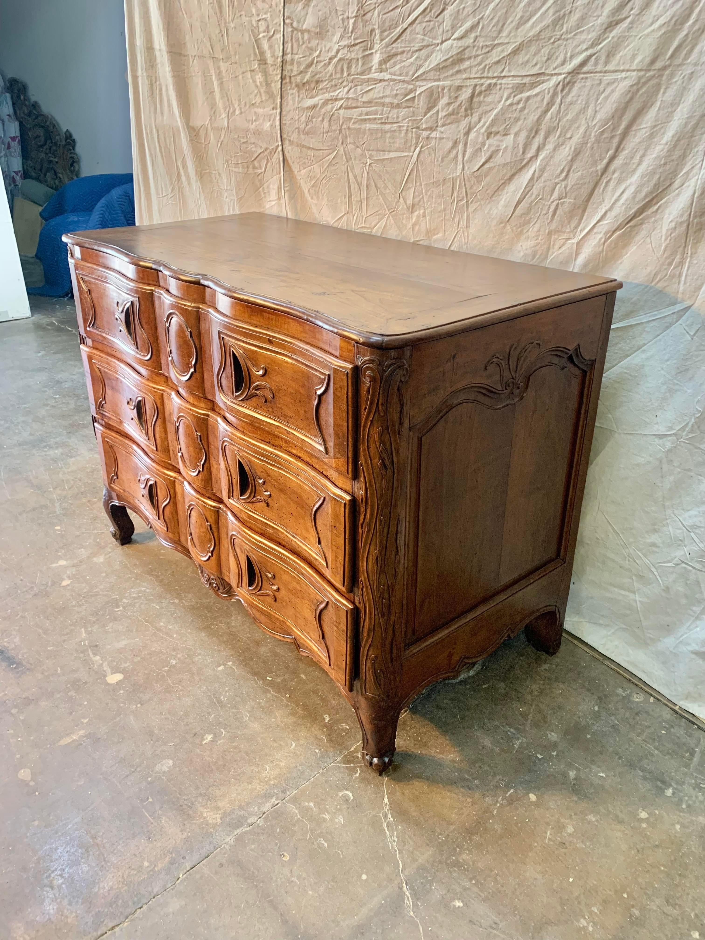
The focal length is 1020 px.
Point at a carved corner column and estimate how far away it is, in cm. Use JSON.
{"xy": [382, 545], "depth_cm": 193.7}
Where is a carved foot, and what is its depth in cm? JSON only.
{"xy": [377, 731], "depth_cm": 214.1}
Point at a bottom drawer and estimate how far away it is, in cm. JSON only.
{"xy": [234, 557], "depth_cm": 239.0}
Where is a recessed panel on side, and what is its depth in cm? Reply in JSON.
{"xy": [492, 493], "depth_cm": 210.9}
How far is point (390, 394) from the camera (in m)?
1.801
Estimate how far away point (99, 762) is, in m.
2.228
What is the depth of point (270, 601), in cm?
231.5
